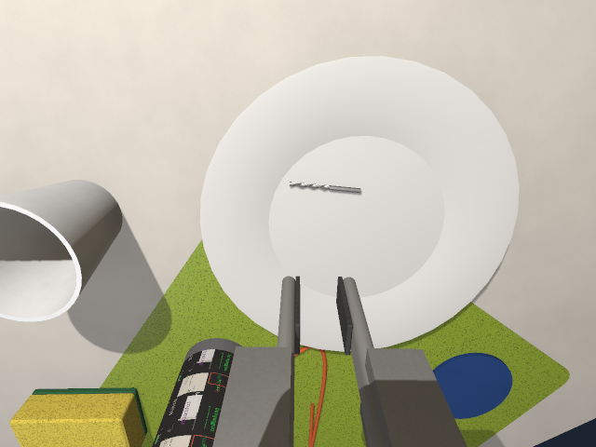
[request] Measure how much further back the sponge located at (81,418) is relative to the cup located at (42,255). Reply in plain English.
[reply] Around 0.064 metres deeper.
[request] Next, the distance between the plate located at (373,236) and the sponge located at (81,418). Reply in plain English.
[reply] Just about 0.322 metres.
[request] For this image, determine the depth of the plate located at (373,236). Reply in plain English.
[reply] Depth: 0.293 metres.
